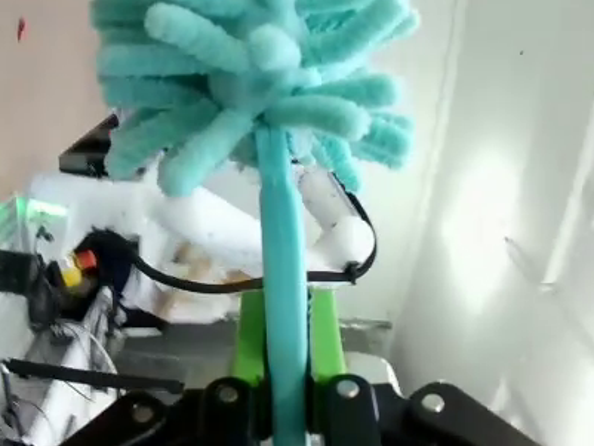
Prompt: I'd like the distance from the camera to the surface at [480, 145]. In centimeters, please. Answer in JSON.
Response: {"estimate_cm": 325.1}

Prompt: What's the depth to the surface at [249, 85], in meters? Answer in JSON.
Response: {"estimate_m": 0.124}

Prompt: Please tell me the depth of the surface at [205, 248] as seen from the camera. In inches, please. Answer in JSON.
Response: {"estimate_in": 40.5}

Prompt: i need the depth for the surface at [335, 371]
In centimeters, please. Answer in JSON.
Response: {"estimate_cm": 11.8}

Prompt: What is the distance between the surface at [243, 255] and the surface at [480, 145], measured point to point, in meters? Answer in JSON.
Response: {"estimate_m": 2.599}

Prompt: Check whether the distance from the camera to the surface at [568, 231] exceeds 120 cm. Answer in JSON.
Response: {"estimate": true}

